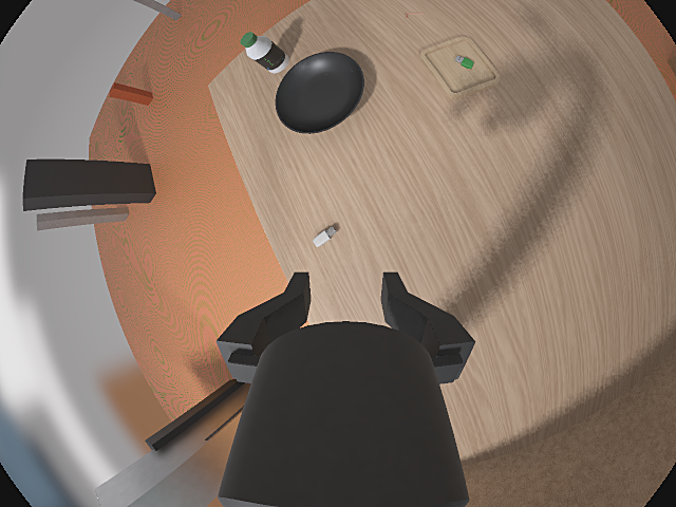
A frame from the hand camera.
> Report the depth value at the tray at column 456, row 74.
About 0.29 meters.
> Report the depth value at the bottle at column 264, row 52.
About 0.33 meters.
> Report the depth value at the point at column 333, row 68.
About 0.35 meters.
> Report the depth value at the plug at column 324, row 237.
About 0.40 meters.
> Report the depth value at the bowl at column 319, row 92.
About 0.38 meters.
